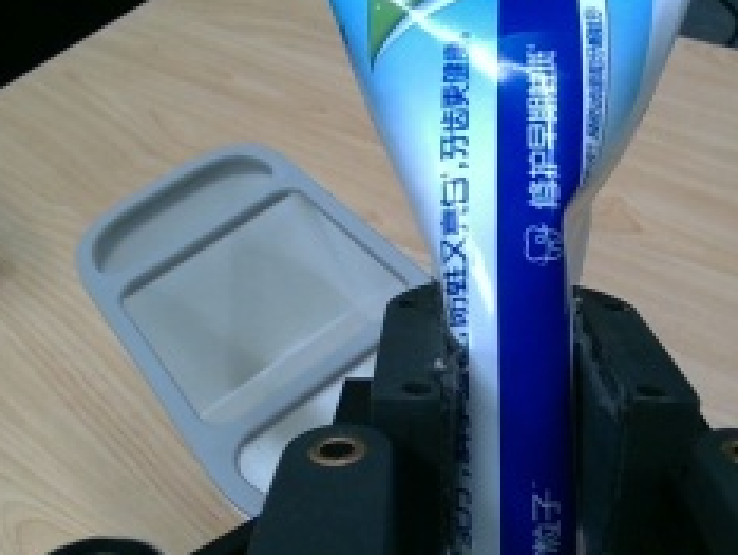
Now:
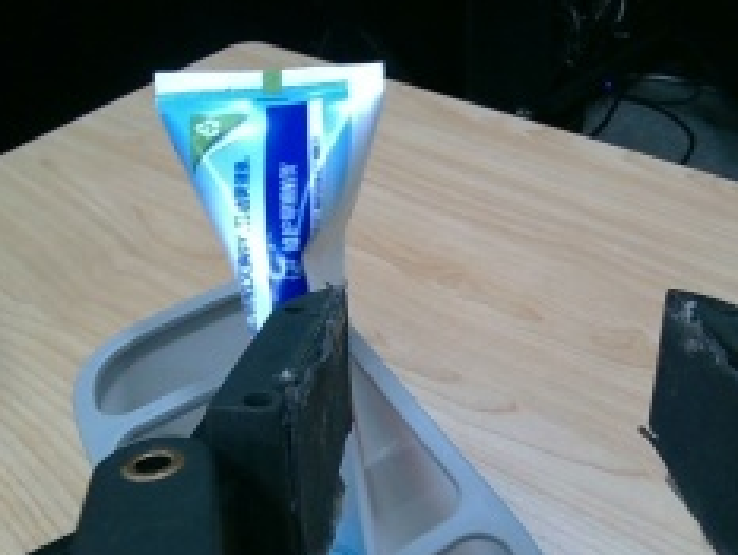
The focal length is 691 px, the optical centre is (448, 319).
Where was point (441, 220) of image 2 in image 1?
hidden
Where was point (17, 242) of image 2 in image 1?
[48, 150]
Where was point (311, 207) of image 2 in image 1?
moved
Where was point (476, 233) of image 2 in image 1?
hidden
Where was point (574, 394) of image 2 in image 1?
hidden
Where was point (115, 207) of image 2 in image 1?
[134, 113]
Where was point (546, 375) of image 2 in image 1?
hidden
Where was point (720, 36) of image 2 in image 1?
out of view
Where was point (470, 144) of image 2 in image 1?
hidden
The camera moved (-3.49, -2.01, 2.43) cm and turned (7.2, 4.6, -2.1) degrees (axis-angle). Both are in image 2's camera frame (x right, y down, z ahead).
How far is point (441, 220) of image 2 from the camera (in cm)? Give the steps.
Match in image 1: hidden, so can't triangulate
Estimated depth ≈ 43.0 cm
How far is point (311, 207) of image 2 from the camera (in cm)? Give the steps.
Match in image 1: it moved, so can't triangulate
Estimated depth ≈ 16.3 cm
